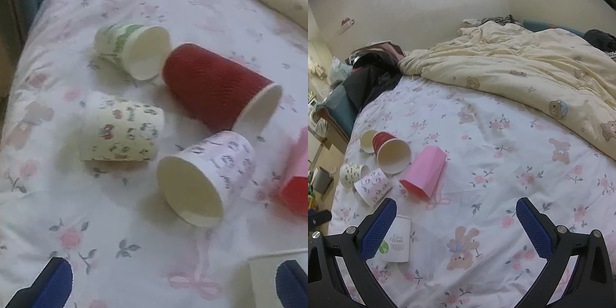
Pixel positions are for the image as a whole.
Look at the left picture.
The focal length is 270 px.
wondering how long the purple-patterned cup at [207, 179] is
Around 8.6 cm, longest side.
